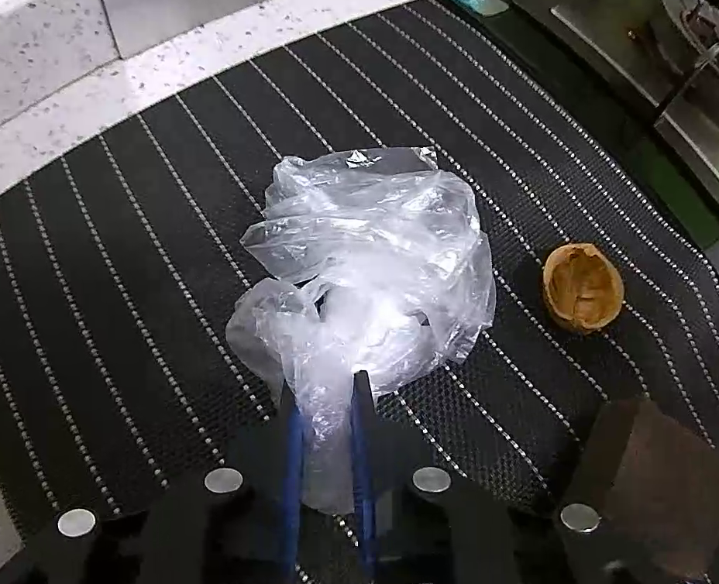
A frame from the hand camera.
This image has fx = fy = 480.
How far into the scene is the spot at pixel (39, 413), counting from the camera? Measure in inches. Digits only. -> 5.4
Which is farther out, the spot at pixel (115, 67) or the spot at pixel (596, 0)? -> spot at pixel (596, 0)
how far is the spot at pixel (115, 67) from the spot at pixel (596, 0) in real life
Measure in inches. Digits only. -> 12.4
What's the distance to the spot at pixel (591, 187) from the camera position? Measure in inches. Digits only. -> 8.0
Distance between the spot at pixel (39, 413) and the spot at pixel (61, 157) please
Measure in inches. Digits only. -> 4.5
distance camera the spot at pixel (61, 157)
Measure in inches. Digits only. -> 7.0
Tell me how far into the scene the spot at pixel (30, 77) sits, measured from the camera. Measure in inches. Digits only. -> 6.7
